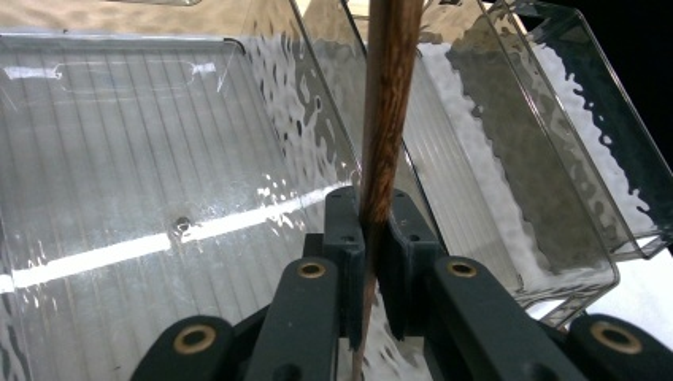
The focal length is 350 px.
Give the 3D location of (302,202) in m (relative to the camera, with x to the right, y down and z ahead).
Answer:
(-0.022, 0.008, 0.228)

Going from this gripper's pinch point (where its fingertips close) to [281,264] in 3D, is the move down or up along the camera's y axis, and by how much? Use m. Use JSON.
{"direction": "down", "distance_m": 0.038}

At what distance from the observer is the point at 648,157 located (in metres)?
0.362

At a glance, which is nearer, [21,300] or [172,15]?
[21,300]

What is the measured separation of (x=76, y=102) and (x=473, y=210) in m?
0.302

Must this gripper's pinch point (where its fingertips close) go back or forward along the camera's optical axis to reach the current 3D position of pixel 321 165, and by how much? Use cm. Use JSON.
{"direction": "forward", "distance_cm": 8.5}

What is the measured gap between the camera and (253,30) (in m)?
0.238

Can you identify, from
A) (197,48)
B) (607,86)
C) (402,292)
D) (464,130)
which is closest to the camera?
(402,292)

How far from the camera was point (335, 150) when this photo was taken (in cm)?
18.4

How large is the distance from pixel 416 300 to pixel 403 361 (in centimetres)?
11.5

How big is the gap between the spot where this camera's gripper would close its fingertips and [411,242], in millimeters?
38

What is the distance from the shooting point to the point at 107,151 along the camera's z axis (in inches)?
7.49

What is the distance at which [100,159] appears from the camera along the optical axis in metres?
0.188

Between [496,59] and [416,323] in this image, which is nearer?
[416,323]

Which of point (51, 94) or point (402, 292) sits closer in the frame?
point (402, 292)

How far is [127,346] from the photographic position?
164mm

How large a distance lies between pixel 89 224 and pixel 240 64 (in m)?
0.144

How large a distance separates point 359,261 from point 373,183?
0.058ft

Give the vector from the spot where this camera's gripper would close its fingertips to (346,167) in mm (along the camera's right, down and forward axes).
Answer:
(-4, -20, 65)

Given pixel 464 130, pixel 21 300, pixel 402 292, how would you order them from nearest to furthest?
pixel 402 292 < pixel 21 300 < pixel 464 130

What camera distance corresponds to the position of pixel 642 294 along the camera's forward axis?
390 millimetres

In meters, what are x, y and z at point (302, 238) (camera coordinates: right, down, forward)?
(-0.022, 0.031, 0.224)

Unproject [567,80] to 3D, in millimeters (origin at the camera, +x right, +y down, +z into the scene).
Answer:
(282, -135, 416)

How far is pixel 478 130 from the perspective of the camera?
32.2 centimetres

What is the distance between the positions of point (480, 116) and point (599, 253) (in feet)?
0.482

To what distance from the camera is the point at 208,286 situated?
7.45 inches
